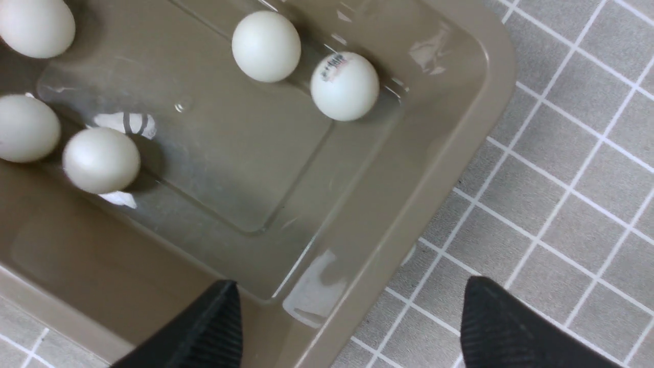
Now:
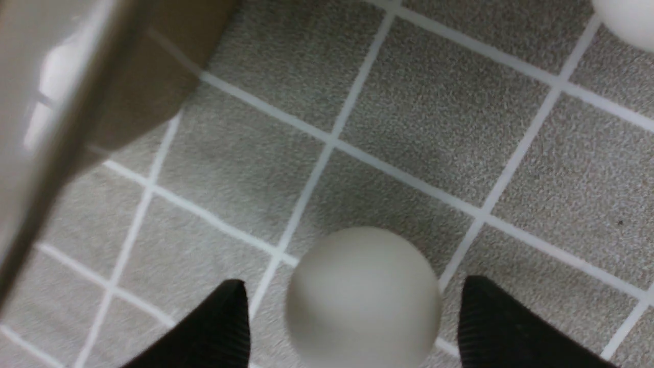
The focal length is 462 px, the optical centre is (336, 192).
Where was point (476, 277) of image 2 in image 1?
on the gripper
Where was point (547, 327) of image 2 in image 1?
on the gripper
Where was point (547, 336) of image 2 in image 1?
on the gripper
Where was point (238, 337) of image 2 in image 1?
on the gripper
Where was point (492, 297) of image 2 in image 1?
on the gripper
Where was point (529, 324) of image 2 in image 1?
on the gripper
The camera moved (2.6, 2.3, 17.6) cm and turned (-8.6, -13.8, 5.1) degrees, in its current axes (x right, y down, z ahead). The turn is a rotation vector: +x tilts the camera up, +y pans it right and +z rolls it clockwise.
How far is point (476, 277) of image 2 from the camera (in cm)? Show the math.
Same point in image 1: it moves with the camera, so can't triangulate
Estimated depth ≈ 11.3 cm
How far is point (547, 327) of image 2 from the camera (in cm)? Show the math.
Same point in image 1: it moves with the camera, so can't triangulate
Estimated depth ≈ 8.9 cm
